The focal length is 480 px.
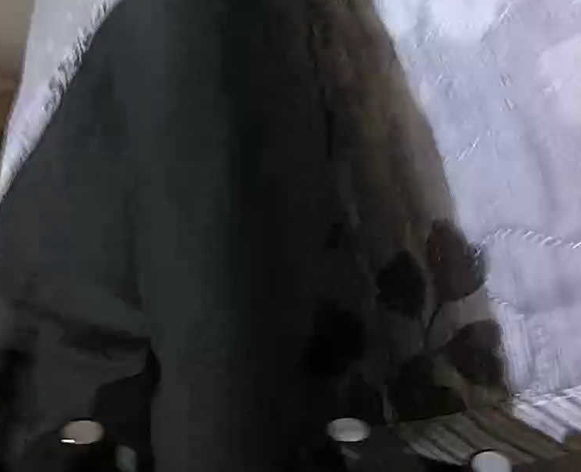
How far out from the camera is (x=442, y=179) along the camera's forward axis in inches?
5.12

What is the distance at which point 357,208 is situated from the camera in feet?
0.498

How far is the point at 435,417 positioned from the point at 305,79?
3.80 inches

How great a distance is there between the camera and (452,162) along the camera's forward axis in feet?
0.423

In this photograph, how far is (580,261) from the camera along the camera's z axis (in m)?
0.099

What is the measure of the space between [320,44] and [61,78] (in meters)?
0.517

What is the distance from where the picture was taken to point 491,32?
0.121m

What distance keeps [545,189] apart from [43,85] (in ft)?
2.475

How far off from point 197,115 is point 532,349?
0.098 metres

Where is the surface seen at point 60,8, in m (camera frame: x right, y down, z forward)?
(-0.421, -0.432, 0.750)

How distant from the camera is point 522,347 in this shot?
0.349ft

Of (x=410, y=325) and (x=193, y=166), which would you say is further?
(x=410, y=325)

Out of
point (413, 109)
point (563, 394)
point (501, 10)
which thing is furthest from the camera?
point (413, 109)

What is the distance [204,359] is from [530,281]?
0.261 ft

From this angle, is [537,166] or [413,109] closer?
[537,166]

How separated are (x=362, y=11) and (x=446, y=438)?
0.144 m

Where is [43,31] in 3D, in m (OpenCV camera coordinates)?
(-0.492, -0.422, 0.818)

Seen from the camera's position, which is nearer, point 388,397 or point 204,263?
point 204,263

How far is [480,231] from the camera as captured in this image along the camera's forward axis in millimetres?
120

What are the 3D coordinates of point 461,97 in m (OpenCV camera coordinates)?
(0.050, -0.039, 0.128)

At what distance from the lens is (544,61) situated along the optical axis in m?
0.108

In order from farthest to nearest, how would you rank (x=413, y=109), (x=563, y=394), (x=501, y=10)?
(x=413, y=109), (x=501, y=10), (x=563, y=394)

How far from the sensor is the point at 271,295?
0.327 feet
